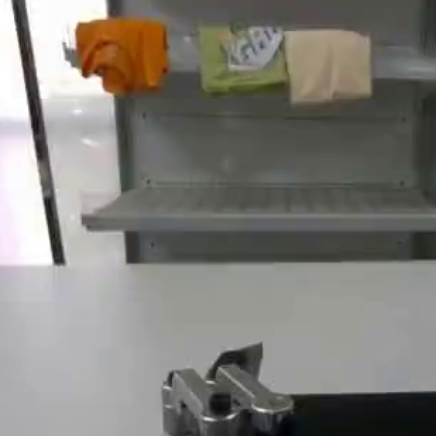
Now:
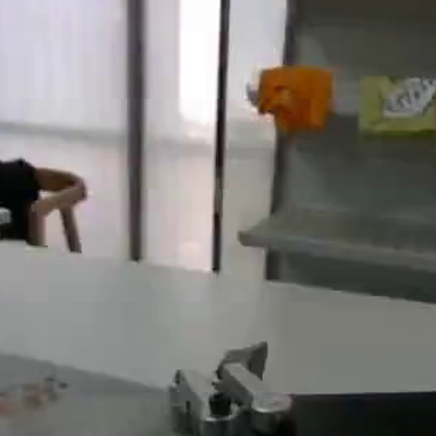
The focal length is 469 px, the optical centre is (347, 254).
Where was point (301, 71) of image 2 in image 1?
[127, 23]
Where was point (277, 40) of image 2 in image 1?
out of view
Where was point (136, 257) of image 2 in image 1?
out of view
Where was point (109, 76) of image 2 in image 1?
out of view
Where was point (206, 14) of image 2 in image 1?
out of view
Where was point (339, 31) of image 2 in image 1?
out of view
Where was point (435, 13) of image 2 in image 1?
out of view
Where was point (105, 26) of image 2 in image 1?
out of view
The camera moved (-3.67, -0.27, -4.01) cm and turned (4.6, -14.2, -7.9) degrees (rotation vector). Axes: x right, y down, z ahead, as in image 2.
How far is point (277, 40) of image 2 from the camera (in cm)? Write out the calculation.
Match in image 1: out of view, so can't triangulate
Estimated depth ≈ 166.4 cm
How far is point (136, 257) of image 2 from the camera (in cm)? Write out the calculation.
Match in image 1: out of view, so can't triangulate
Estimated depth ≈ 208.8 cm
